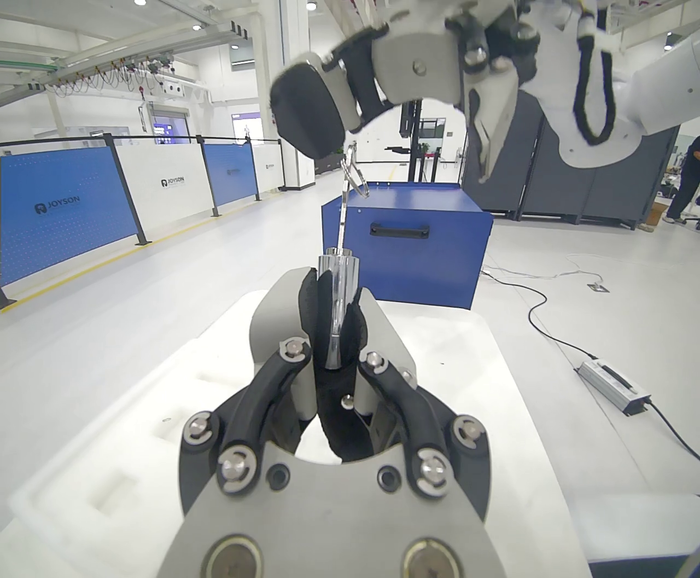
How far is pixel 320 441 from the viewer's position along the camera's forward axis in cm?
34.4

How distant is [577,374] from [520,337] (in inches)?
12.94

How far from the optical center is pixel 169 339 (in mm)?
1507

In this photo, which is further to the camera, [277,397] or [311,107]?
[311,107]

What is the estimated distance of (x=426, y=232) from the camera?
0.605 metres

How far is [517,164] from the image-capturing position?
342.2cm

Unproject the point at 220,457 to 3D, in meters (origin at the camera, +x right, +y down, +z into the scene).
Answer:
(-0.027, 0.039, 0.061)

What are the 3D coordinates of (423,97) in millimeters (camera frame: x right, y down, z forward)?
(55, -121, 156)

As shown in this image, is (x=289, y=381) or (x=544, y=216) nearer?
(x=289, y=381)

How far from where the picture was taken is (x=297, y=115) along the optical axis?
0.565 ft

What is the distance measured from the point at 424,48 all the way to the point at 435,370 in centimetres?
43.5

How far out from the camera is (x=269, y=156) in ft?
18.473

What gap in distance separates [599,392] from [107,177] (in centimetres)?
422.6

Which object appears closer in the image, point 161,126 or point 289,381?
point 289,381

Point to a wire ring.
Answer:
(349, 173)

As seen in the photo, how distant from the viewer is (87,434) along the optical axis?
0.312 m

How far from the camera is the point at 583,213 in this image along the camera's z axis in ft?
11.510

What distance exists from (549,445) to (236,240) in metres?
3.210
